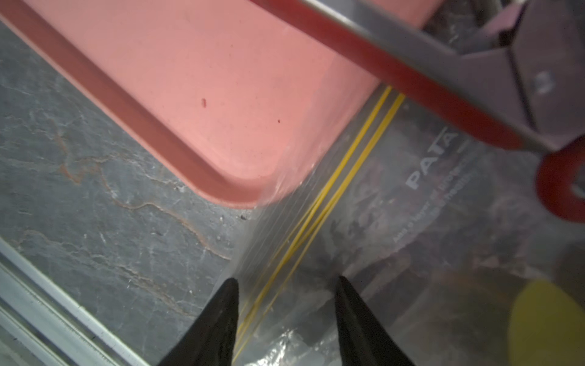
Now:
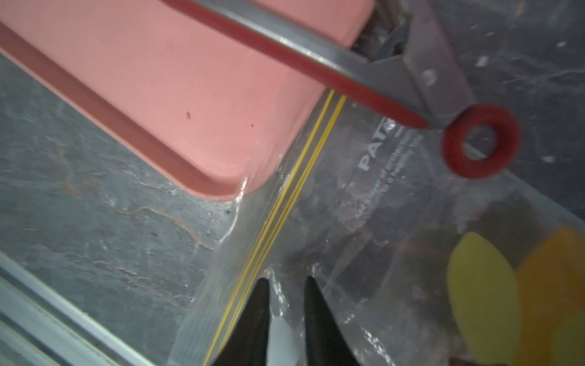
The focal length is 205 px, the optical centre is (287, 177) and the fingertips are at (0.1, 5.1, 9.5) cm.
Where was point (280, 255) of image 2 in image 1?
[300, 273]
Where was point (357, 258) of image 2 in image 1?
[389, 287]
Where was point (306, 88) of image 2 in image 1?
[354, 82]
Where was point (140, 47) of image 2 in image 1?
[151, 16]
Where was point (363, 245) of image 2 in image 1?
[398, 273]
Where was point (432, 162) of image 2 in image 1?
[502, 189]
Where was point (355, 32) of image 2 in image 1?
[425, 12]
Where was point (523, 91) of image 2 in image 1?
out of view
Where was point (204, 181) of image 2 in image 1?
[218, 182]
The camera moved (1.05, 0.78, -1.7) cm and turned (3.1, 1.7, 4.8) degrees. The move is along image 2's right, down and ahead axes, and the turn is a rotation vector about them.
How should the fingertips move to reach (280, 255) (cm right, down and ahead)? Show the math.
In image 1: (300, 273)
Lens distortion: small
With the camera's turn undone = (300, 273) rotated by (-3.1, -1.7, -4.8) degrees = (303, 285)
Parallax in y = 285 − 255 = 30 px
Pixels from centre = 285 − 177 = 108 px
Depth = (focal length × move down − pixels from centre × move ahead) ÷ parallax = (205 × 0.78 − 108 × (-1.7)) ÷ 30 = (159.9 − (-183.6)) ÷ 30 = 343.5 ÷ 30 = 11.4 cm
Right of the camera ≈ -0.4 cm
Down from the camera ≈ 4.1 cm
Offset = (right, down, depth) − fingertips = (-0.4, 4.1, 11.4) − (0.1, 5.1, 9.5) = (-0.5, -1.0, 1.9) cm
If I closed now, would that point be between the fingertips? no
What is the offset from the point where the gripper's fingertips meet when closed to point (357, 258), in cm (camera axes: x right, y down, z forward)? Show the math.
In image 1: (389, 287)
Lens distortion: small
With the camera's turn undone = (389, 287) rotated by (-3.1, -1.7, -4.8) degrees = (394, 291)
Parallax in x = 394 − 357 = 37 px
Pixels from centre = 394 − 287 = 107 px
Depth = (focal length × move right − pixels from centre × move ahead) ÷ parallax = (205 × 1.05 − 107 × (-1.7)) ÷ 37 = (215.25 − (-181.9)) ÷ 37 = 397.15 ÷ 37 = 10.7 cm
Right of the camera ≈ 3.7 cm
Down from the camera ≈ 4.0 cm
Offset = (right, down, depth) − fingertips = (3.7, 4.0, 10.7) − (0.1, 5.1, 9.5) = (3.6, -1.1, 1.2) cm
If I closed now, would that point be between the fingertips? no
